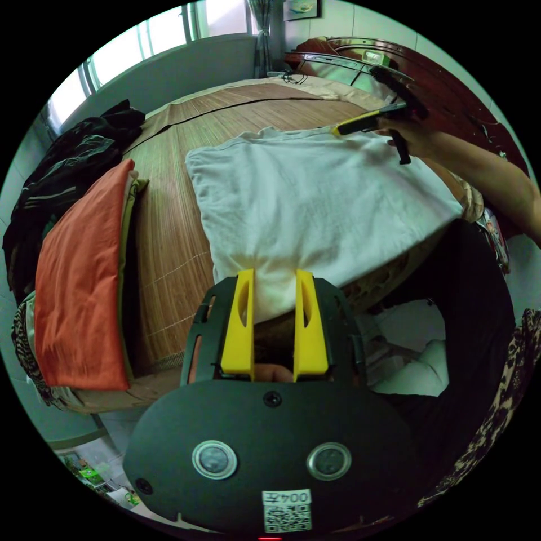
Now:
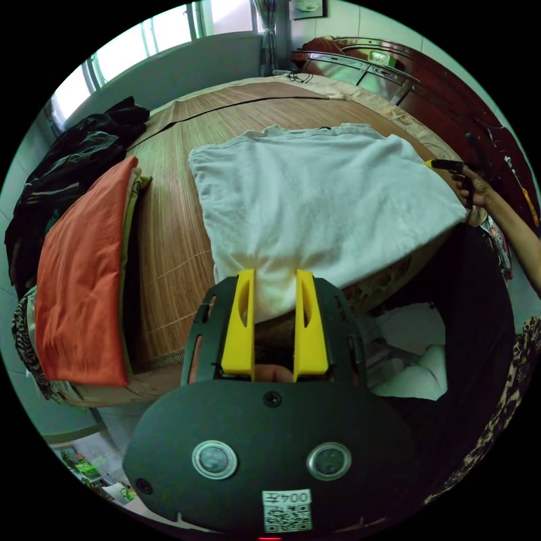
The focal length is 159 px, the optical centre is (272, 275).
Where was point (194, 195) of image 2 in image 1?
[191, 197]
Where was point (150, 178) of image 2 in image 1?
[147, 181]
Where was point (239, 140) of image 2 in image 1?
[235, 141]
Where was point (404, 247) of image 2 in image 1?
[401, 244]
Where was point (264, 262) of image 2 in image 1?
[263, 263]
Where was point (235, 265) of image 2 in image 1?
[234, 265]
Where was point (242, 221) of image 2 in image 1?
[240, 222]
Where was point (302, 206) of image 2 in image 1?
[300, 206]
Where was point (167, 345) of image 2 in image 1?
[167, 348]
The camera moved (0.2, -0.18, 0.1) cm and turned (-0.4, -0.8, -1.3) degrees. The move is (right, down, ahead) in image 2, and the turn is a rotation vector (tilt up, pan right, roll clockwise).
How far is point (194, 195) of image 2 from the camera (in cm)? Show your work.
Match in image 1: (191, 197)
Lens distortion: too large to triangulate
Depth ~ 26.1 cm
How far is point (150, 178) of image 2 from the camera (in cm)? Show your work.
Match in image 1: (147, 181)
Lens distortion: too large to triangulate
Depth ~ 29.2 cm
